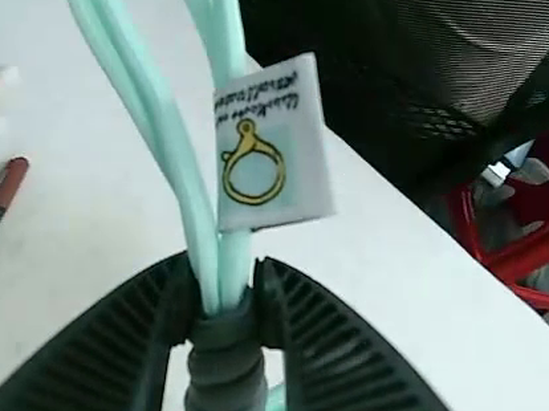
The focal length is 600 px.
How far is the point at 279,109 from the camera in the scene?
0.12m

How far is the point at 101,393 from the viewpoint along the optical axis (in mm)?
91

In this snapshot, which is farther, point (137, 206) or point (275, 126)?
point (137, 206)

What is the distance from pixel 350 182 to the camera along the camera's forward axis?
1.795 feet

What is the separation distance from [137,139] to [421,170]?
1.646ft

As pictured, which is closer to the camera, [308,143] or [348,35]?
[308,143]

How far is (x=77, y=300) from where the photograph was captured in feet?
1.28

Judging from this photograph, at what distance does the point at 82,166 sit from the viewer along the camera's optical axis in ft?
1.41

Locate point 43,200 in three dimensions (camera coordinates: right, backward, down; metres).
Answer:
(-0.159, -0.407, -0.003)

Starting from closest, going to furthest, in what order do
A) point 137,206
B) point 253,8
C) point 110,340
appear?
point 110,340 → point 137,206 → point 253,8

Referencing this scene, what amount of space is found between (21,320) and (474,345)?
0.37 m

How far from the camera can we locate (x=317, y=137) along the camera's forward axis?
0.12 m

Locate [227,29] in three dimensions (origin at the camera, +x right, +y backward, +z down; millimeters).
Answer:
(-11, -135, -40)

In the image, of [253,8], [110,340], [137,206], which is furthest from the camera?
[253,8]

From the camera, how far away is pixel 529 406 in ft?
1.76

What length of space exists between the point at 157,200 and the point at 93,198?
0.156ft

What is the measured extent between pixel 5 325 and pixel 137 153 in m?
0.16

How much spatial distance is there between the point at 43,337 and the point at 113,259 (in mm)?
69

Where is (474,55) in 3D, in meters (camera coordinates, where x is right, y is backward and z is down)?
(0.224, -0.674, -0.169)

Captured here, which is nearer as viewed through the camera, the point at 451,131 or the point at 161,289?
the point at 161,289

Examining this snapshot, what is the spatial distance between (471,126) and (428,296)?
0.31 m

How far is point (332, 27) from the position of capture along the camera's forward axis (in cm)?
76.6

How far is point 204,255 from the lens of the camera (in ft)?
0.42
